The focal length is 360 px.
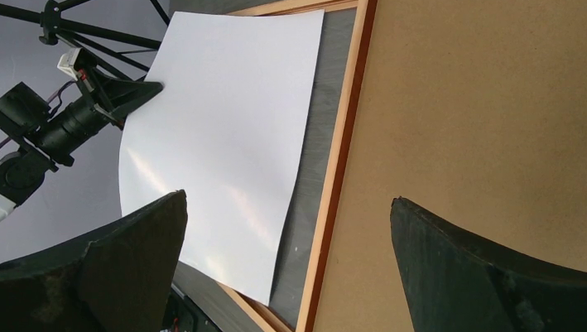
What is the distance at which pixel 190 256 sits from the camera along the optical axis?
21.95 inches

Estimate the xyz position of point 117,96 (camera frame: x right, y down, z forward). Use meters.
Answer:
(-0.272, -0.108, 0.550)

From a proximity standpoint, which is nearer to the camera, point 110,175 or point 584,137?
point 584,137

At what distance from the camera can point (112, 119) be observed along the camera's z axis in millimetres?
541

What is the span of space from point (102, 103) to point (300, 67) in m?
0.311

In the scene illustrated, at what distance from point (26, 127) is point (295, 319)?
470 mm

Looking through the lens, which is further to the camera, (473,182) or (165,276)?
(473,182)

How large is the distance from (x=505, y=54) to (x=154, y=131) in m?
0.467

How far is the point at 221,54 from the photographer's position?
1.813 ft

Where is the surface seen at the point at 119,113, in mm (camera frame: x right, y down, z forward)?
(-264, -81, 540)

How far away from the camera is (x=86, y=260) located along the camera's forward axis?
8.0 cm

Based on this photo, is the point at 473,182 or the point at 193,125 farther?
the point at 193,125

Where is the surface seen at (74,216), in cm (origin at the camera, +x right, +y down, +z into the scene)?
(-54.4, 12.5, 88.2)

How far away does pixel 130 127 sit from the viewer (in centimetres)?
55.7

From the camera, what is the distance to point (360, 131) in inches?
15.06

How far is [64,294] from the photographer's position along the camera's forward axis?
0.072 m

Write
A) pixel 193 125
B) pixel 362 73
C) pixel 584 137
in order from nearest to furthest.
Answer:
pixel 584 137
pixel 362 73
pixel 193 125

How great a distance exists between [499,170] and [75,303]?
28.8 centimetres

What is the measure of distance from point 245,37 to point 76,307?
0.525 meters

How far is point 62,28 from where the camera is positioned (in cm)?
60.7

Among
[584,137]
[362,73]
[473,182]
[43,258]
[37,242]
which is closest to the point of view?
[43,258]

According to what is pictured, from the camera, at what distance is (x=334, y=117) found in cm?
41.7

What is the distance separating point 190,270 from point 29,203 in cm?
44.2
